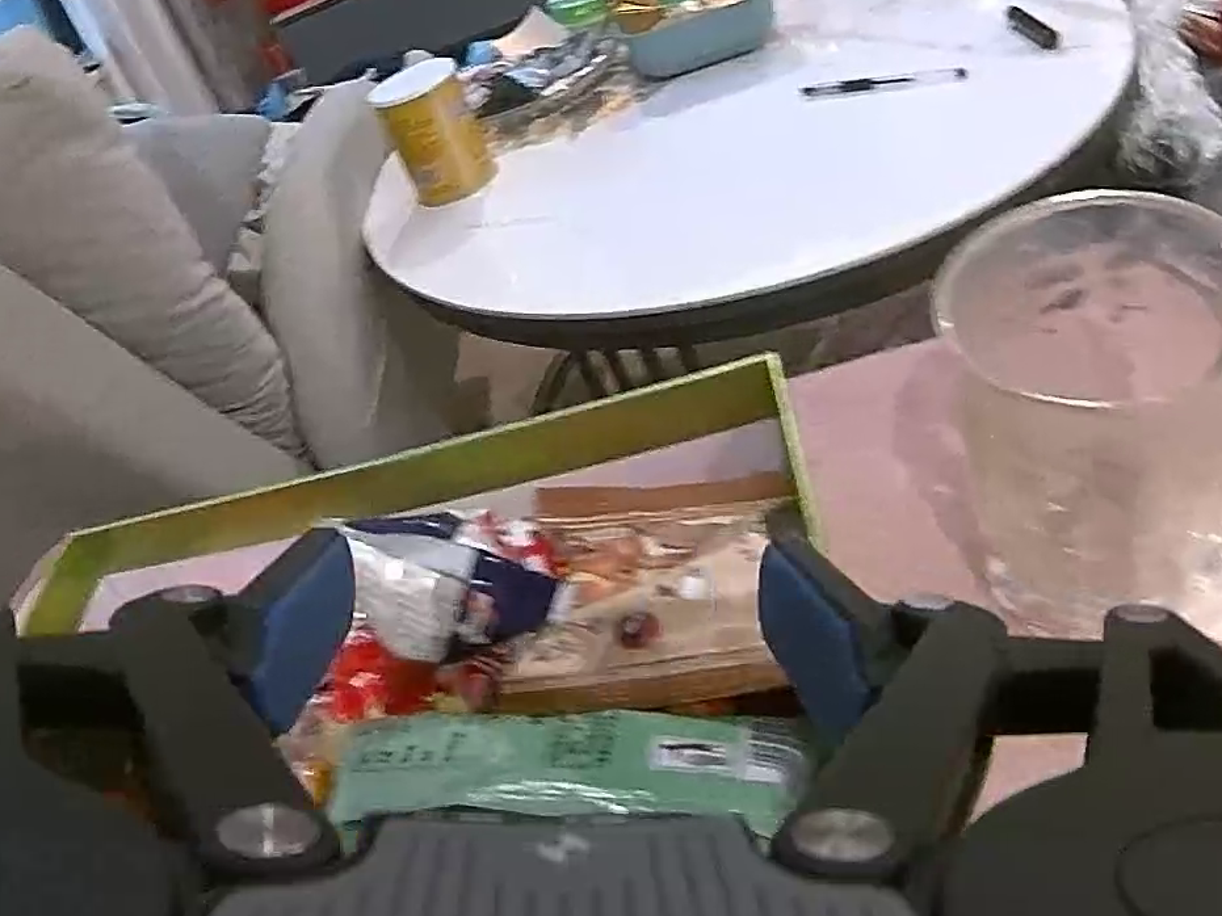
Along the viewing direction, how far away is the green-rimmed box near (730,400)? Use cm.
Its depth is about 29.2 centimeters.

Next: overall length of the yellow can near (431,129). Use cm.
I'd put the yellow can near (431,129) at 13.0 centimeters.

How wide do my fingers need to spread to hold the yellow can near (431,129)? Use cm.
The yellow can near (431,129): about 7.6 centimeters.

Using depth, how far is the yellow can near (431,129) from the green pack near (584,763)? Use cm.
Somewhere around 73.7 centimeters.

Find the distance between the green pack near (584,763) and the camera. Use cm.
Approximately 18.0 centimeters.

